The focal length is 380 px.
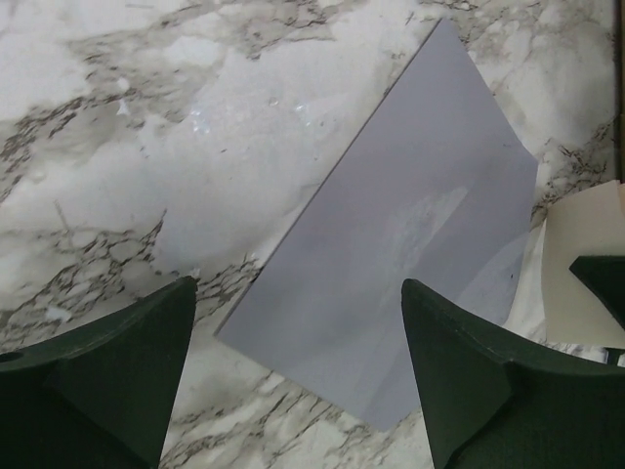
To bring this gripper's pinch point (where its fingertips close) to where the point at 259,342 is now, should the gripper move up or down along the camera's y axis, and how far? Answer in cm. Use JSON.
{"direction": "down", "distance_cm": 3.5}

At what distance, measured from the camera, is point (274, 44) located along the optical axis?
0.18 meters

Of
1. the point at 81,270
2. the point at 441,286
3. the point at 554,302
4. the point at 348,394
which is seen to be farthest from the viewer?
the point at 554,302

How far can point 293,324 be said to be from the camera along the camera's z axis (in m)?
0.21

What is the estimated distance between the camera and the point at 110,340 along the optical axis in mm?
87

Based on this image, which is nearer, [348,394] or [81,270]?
[81,270]

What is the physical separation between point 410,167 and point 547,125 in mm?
141

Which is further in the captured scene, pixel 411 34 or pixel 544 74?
pixel 544 74

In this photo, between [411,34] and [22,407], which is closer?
[22,407]

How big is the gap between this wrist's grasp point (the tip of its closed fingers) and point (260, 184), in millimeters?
62

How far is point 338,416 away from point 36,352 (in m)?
0.19

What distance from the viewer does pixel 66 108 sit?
144 mm

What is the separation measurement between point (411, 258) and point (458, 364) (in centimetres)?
15.4

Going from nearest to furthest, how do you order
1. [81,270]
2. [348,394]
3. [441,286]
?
[81,270] → [348,394] → [441,286]

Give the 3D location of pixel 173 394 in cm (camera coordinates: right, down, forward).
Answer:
(-4.7, 5.1, 12.6)

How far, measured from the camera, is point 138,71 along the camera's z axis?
0.15 m

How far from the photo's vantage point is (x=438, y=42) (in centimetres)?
22.5

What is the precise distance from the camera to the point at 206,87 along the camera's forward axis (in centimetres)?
16.7

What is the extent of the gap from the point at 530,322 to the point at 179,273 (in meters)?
0.29

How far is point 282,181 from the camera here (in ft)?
0.63

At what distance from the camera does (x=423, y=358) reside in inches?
4.76

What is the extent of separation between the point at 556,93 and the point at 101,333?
33.6cm

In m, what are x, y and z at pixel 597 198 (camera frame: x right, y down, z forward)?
(0.193, -0.028, 0.260)

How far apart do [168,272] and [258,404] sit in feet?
0.29

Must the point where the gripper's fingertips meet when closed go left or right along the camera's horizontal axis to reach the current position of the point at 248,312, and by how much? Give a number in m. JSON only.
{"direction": "left", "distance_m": 0.027}

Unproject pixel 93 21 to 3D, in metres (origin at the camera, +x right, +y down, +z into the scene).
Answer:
(-0.084, -0.083, 0.143)

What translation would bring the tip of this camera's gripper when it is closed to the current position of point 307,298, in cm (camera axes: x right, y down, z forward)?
(0.2, 1.3, 6.0)
